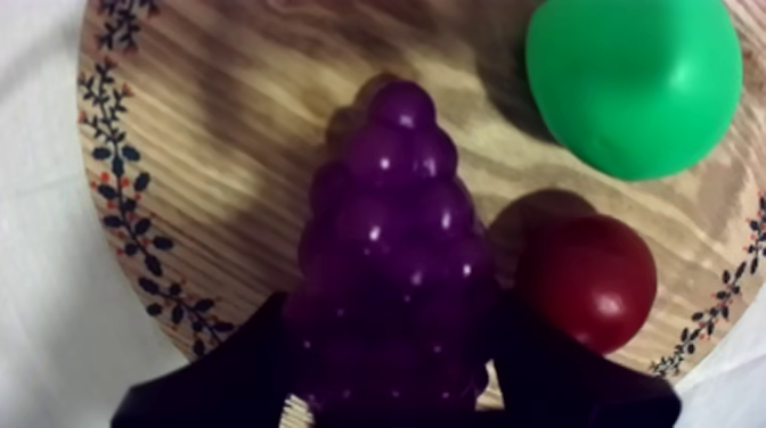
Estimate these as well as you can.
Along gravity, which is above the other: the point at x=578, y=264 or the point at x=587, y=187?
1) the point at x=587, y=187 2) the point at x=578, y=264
2
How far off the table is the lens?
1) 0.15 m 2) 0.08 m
1
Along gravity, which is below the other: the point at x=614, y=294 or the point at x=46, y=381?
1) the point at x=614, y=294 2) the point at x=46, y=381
2
